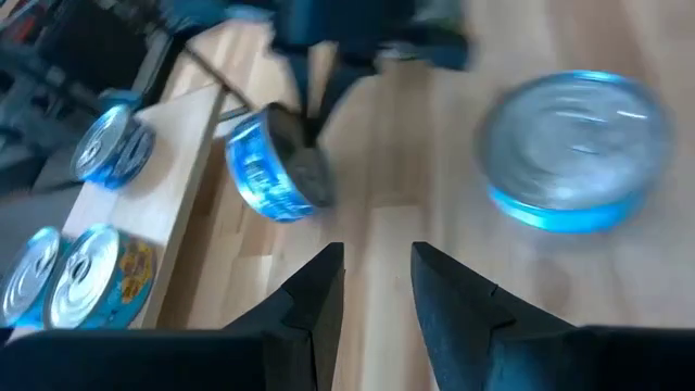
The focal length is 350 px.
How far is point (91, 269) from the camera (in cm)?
26.4
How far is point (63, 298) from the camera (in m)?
0.267
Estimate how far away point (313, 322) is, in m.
0.060
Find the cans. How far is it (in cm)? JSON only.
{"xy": [576, 147], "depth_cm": 17.8}
